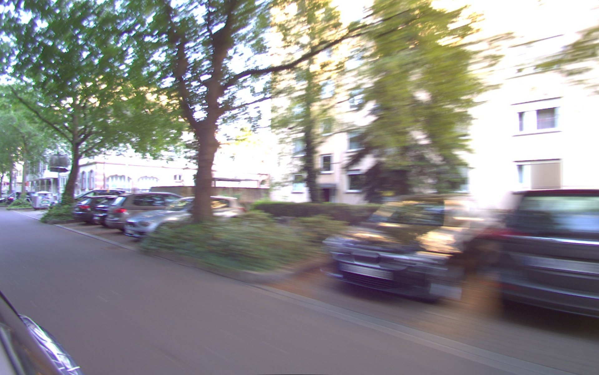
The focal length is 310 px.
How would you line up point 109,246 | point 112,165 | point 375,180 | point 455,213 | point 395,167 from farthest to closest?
point 112,165
point 375,180
point 395,167
point 109,246
point 455,213

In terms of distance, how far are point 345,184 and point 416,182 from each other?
9.82 m

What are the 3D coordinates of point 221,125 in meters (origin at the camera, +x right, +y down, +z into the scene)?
(-2.04, -1.63, 8.63)

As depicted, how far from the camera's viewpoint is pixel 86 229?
13965 mm

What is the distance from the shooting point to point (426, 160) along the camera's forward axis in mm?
12545

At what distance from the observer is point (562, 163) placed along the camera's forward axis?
47.6 ft

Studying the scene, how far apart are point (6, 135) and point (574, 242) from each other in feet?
131

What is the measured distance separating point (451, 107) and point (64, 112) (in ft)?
71.5

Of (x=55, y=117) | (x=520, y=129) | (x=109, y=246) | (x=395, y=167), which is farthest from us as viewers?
(x=55, y=117)

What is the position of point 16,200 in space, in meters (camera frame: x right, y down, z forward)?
(-25.01, 1.25, 27.96)

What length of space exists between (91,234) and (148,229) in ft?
14.5

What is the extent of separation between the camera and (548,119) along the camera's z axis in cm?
1480

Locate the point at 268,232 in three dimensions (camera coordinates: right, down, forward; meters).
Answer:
(-0.85, 1.46, 10.11)

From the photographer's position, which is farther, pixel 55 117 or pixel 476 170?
pixel 55 117

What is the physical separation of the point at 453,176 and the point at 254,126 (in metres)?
8.87

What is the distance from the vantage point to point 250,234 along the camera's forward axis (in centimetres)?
905

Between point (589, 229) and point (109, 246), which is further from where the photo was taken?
point (109, 246)

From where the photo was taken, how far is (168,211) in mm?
10485

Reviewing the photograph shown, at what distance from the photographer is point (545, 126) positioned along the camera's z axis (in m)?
14.9

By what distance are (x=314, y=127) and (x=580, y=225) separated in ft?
42.1

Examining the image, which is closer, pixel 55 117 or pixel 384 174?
pixel 384 174

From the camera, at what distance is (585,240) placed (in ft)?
10.2

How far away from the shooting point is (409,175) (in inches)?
580
